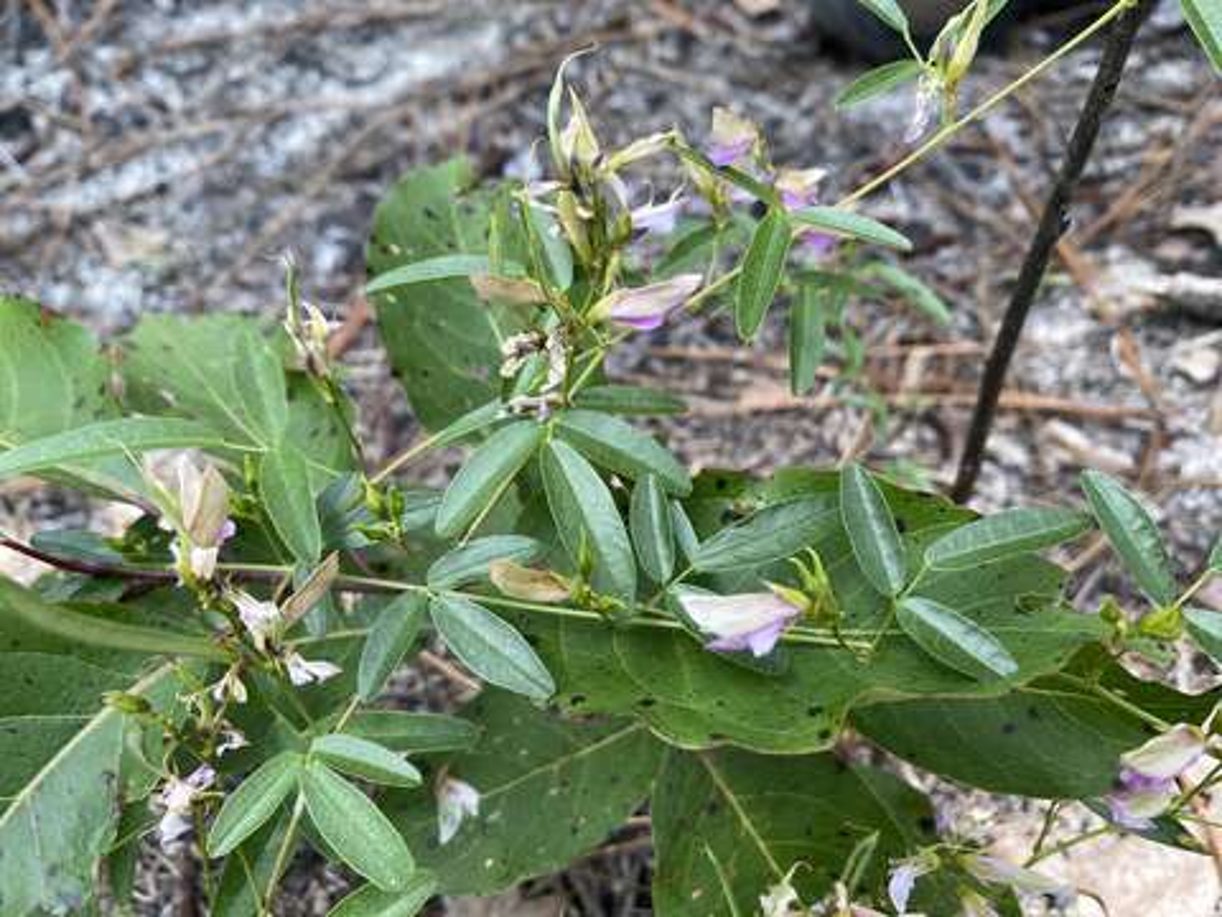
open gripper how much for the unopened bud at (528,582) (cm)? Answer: Best guess: 0.4 cm.
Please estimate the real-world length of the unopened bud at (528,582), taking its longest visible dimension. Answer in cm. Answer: I make the unopened bud at (528,582) about 1.0 cm.
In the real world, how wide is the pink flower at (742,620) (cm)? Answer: About 0.7 cm across.
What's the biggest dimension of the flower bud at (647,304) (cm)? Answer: 1.3 cm, roughly.
